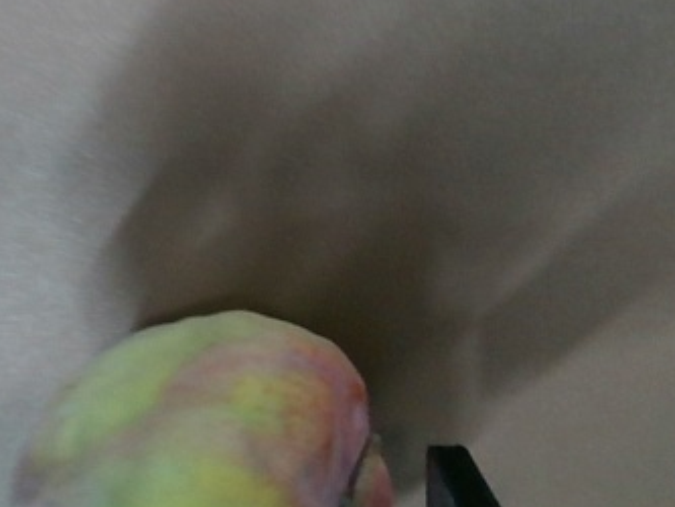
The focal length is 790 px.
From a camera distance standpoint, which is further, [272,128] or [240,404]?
[272,128]

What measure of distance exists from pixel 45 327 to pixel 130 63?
0.07 metres

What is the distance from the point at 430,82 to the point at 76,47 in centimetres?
7.1

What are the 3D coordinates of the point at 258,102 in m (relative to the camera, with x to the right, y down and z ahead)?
(-0.016, -0.030, 0.153)

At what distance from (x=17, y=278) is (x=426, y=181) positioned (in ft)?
0.31

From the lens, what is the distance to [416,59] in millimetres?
149

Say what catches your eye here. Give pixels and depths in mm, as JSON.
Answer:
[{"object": "yellow-green fruit", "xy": [203, 501], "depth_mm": 120}]

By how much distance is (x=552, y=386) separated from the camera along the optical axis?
178 mm

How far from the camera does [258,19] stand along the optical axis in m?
0.15

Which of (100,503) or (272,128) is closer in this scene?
(100,503)

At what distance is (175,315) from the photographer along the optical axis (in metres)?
0.18

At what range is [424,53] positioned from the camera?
0.15m

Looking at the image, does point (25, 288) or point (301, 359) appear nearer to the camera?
point (301, 359)

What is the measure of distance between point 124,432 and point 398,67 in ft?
0.27

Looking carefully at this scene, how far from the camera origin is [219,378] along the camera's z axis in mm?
134

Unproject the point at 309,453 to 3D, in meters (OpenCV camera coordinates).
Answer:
(-0.005, 0.032, 0.131)

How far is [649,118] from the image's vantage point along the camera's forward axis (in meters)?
0.15

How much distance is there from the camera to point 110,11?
0.15 m
